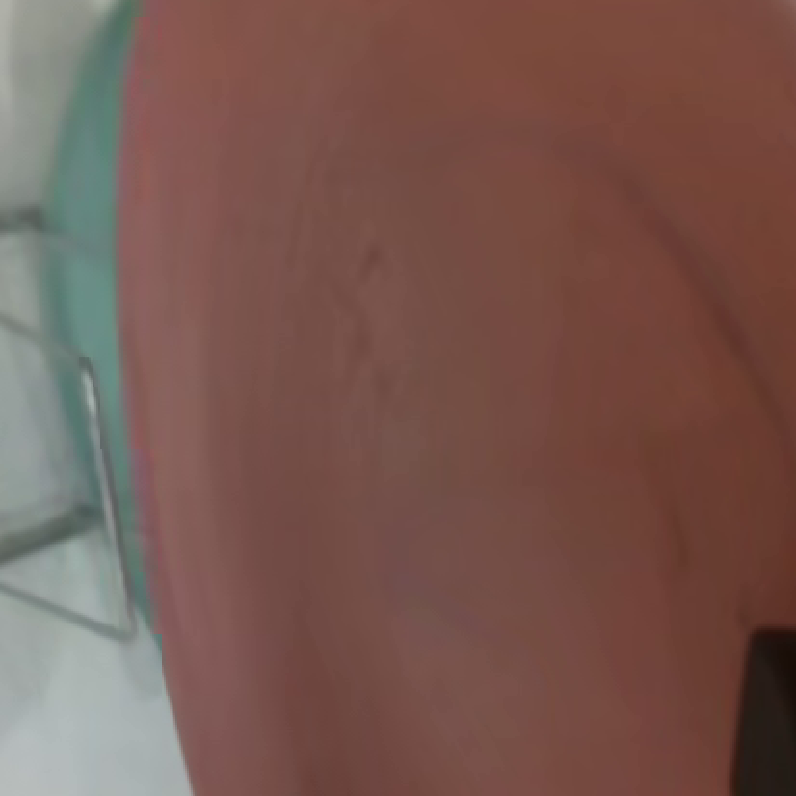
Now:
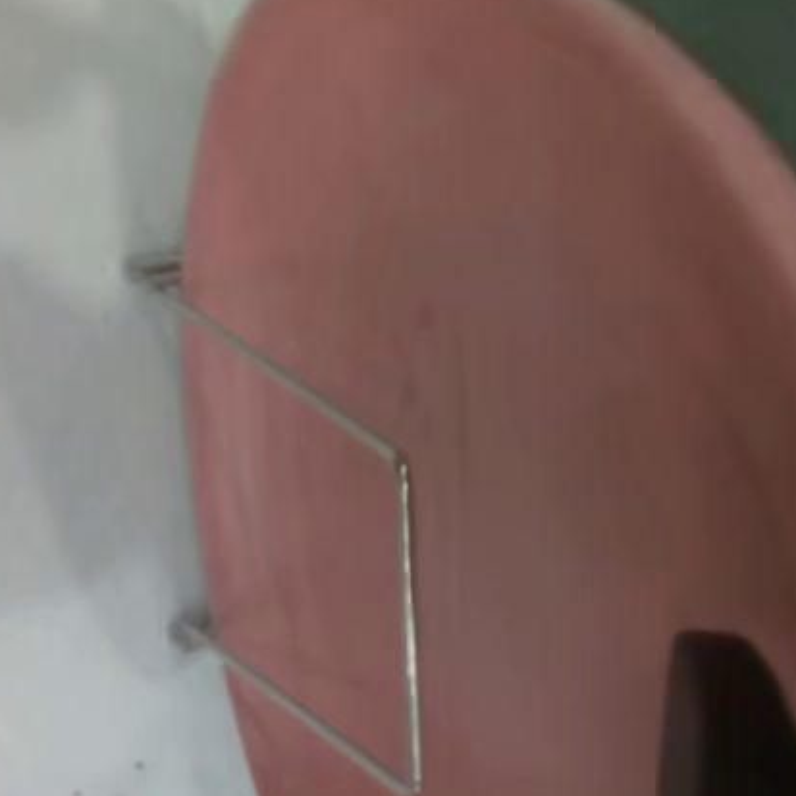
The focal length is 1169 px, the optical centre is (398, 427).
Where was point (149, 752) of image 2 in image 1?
out of view
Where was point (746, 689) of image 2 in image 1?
on the gripper
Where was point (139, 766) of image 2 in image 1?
out of view
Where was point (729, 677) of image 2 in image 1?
on the gripper
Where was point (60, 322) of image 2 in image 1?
out of view
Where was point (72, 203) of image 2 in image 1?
out of view
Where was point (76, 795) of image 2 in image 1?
out of view
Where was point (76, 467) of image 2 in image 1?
out of view
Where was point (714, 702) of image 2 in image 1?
on the gripper
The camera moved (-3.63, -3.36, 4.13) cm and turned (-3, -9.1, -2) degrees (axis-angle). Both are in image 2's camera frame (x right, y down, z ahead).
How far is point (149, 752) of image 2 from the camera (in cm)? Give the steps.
Same point in image 1: out of view, so can't triangulate
Depth by eye ~ 28.3 cm
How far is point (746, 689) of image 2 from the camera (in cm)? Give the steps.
Same point in image 1: it moves with the camera, so can't triangulate
Depth by eye ~ 11.1 cm
